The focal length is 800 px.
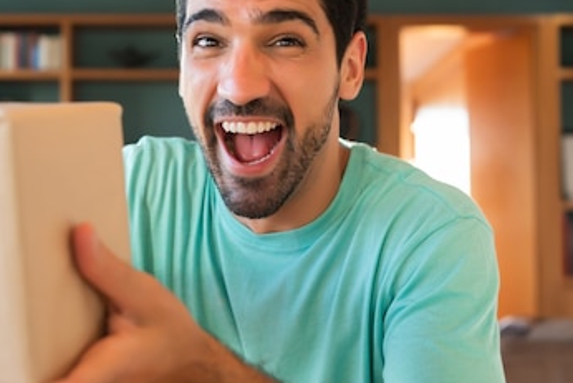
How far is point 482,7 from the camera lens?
17.8 ft

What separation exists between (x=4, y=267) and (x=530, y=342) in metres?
2.11

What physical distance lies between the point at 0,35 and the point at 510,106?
346 cm

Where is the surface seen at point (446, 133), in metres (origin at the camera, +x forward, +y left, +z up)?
(8.64, -1.74, 0.63)

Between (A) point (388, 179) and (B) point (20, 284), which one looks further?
(A) point (388, 179)

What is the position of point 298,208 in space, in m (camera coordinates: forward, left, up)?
(1.05, -0.02, -0.02)

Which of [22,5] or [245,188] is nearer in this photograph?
[245,188]

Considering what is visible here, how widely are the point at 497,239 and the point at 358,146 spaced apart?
4.78 metres

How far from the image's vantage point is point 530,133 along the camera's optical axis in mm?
5206

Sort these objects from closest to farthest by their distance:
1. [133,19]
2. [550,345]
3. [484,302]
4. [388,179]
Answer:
[484,302], [388,179], [550,345], [133,19]

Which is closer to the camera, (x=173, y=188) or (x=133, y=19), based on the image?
(x=173, y=188)

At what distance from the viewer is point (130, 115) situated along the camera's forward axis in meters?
5.39

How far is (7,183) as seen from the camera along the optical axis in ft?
1.62

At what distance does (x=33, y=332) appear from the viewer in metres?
0.50

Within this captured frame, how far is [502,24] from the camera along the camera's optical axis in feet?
17.0

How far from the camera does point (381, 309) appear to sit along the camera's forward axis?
0.96 meters

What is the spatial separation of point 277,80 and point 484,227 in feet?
1.03

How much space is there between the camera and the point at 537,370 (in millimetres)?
2256

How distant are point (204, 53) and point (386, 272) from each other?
0.36 metres

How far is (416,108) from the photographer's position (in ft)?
34.1

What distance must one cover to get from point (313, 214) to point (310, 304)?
0.41 feet

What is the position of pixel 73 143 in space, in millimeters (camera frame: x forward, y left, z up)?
(554, 148, 33)

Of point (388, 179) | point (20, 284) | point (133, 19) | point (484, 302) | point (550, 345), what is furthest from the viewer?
point (133, 19)
